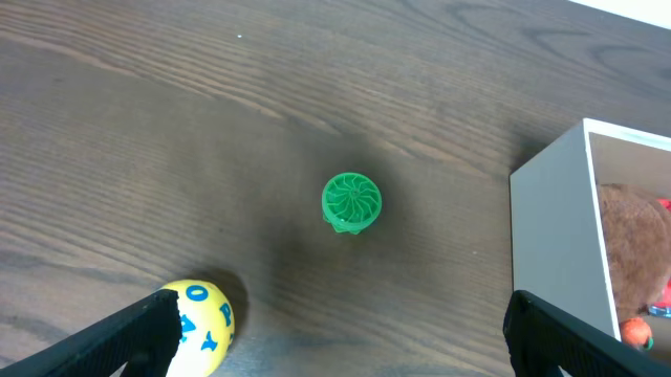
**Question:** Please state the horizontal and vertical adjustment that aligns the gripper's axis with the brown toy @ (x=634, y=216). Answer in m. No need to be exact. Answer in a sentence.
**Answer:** The sideways and vertical offset from the gripper's axis to the brown toy @ (x=634, y=216) is 0.22 metres to the right and 0.06 metres down.

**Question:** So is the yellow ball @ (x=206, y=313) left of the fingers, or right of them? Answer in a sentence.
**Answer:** Relative to the gripper, the yellow ball @ (x=206, y=313) is on the left.

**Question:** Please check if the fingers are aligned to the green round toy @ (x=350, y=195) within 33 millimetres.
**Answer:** no

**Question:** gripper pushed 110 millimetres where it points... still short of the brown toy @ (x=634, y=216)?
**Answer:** yes

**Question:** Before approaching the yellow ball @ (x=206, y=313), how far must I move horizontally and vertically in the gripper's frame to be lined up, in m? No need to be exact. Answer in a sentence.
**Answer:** Aligning the claw with the yellow ball @ (x=206, y=313) in the end effector's frame takes 0.08 metres to the left and 0.09 metres down.

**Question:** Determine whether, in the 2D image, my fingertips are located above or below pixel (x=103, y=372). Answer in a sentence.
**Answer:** The fingertips appear above pixel (x=103, y=372) in the 2D image.

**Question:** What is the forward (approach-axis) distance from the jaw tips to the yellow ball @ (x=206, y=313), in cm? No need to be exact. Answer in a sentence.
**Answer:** Along the gripper's pointing direction, the yellow ball @ (x=206, y=313) lies ahead of the fingertips by 8 centimetres.

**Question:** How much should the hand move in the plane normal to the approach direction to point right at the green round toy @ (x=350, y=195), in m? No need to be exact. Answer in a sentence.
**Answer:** The in-plane displacement from the gripper axis to the green round toy @ (x=350, y=195) amounts to 0.01 metres to the right and 0.06 metres down.

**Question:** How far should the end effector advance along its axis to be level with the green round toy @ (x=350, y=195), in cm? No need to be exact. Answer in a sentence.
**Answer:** In the gripper's forward direction, the gap from the tips to the green round toy @ (x=350, y=195) measures 19 centimetres.

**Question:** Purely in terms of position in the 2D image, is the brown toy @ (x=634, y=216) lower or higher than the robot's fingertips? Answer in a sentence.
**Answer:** The brown toy @ (x=634, y=216) is higher in the 2D image.

